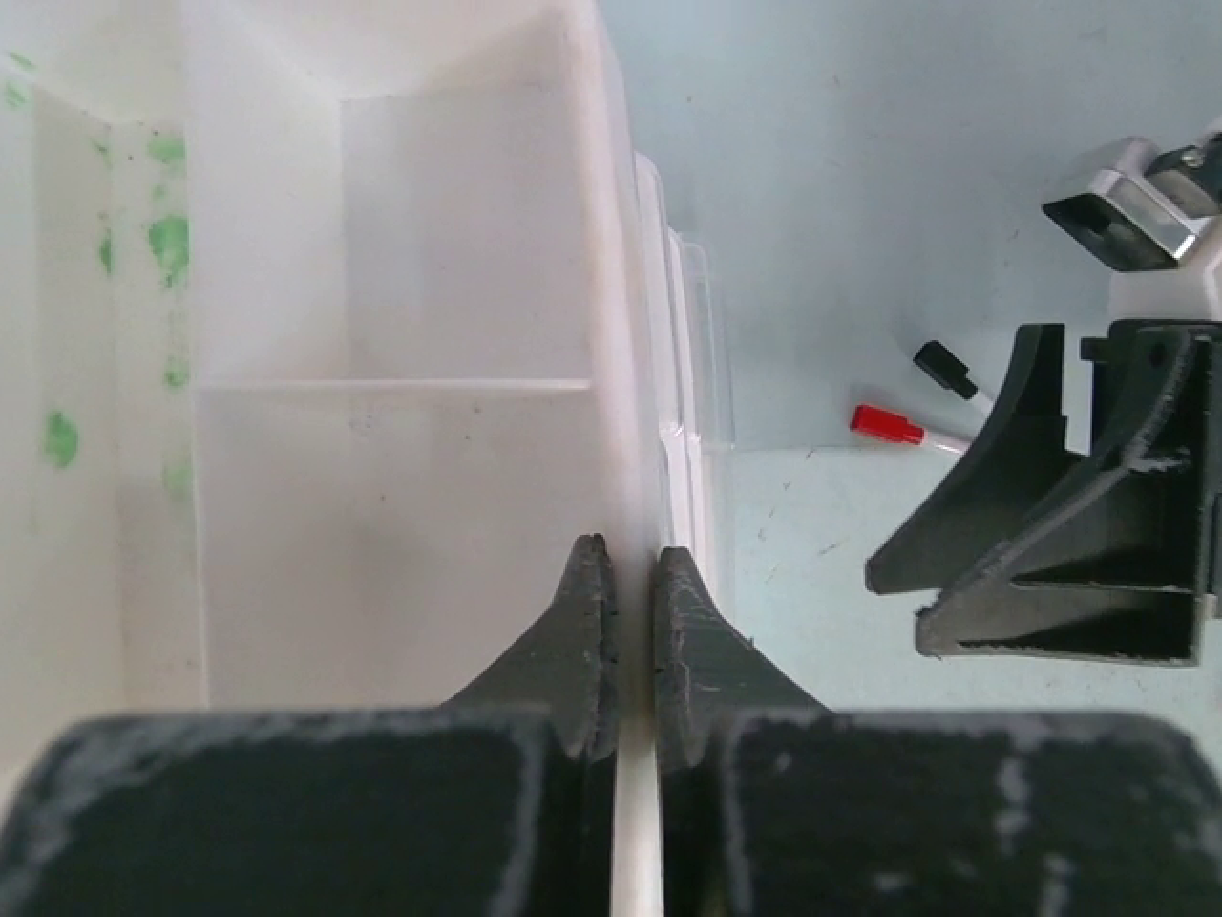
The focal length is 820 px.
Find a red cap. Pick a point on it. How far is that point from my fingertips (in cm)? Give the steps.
Where the fingertips would meet: pixel (648, 559), depth ≈ 14.9 cm
Red cap: pixel (875, 421), depth ≈ 39.8 cm
Forward = object depth - fingertip depth = 39.8 - 14.9 = 24.9 cm
Right of the fingertips ≈ 10.8 cm
Down from the fingertips ≈ -3.7 cm
Total distance = √(forward² + right² + down²) = √(24.9² + 10.8² + (-3.7)²) = 27.4 cm
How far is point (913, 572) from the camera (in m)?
0.30
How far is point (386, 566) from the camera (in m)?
0.21
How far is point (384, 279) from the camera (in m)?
0.22
